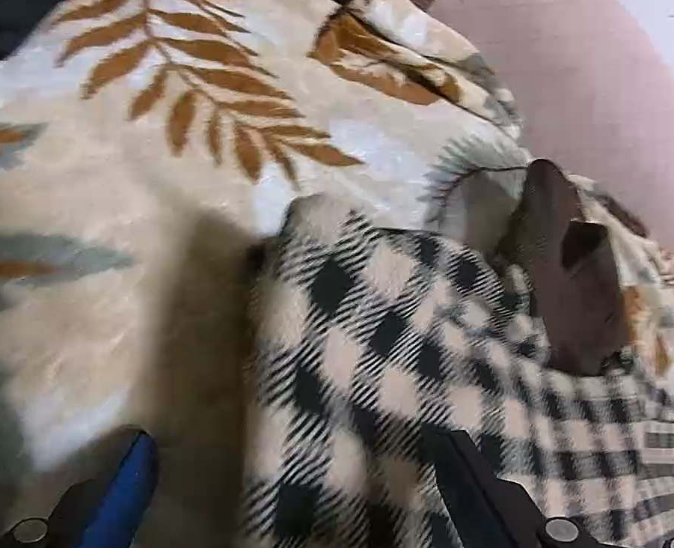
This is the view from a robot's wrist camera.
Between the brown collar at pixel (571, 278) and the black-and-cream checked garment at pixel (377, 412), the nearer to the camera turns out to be the black-and-cream checked garment.
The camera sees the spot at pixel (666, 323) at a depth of 18.4 inches.
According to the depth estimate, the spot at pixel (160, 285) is 4.9 inches from the camera.
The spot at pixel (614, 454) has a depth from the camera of 6.8 inches.
